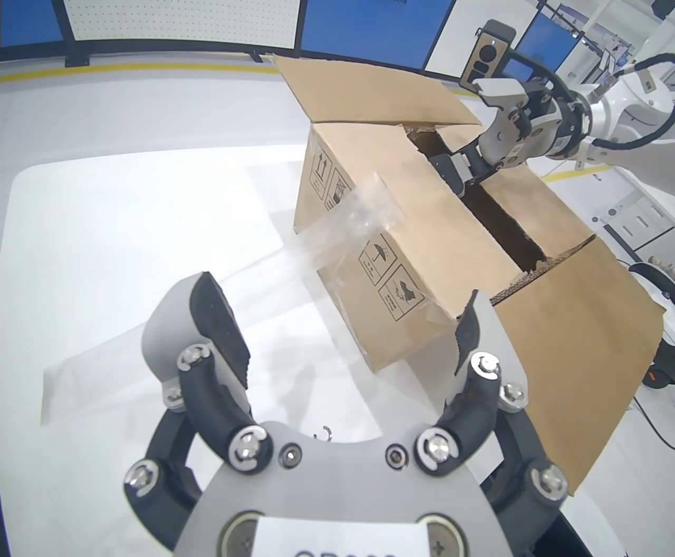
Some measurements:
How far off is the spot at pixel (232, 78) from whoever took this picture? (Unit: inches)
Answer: Maybe 66.7 in.
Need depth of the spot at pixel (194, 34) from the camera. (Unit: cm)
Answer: 156.0 cm or so.
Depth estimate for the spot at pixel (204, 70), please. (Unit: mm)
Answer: It's about 1645 mm away.
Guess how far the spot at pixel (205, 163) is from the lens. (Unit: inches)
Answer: Depth: 15.8 in.
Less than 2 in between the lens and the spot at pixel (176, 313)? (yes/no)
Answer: no
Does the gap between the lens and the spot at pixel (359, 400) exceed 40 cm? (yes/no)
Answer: no
